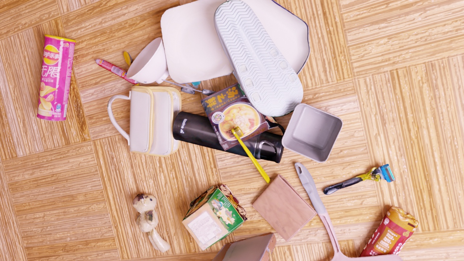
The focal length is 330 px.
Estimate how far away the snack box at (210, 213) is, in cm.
74.6
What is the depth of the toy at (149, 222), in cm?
82.6
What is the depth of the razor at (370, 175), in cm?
68.7
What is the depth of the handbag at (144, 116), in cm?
78.3
